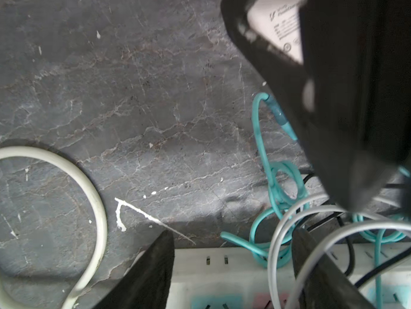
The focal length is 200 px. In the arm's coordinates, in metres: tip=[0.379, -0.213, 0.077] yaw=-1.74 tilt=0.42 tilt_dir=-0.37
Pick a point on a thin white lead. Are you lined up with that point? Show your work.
Thin white lead: at (270, 254)
Where the gripper would land: (224, 193)
Error right in the picture ≈ 0.029 m
Error up in the picture ≈ -0.029 m
Picture right, in the arm's axes = (cos(yaw), sin(yaw)) = (cos(-1.74), sin(-1.74)) = (-0.168, -0.986)
Picture up, in the arm's axes = (-sin(yaw), cos(yaw)) = (0.986, -0.168)
Move = error right × picture right + error up × picture up = 0.029 × (-0.168, -0.986) + (-0.029) × (0.986, -0.168) = (-0.033, -0.024) m
Target = tip + move = (0.379, -0.213) + (-0.033, -0.024) = (0.346, -0.237) m
Distance to move = √((-0.033)² + (-0.024)²) = 0.041 m
Lined up (within 0.02 m)? 0.041 ≥ 0.02, so no
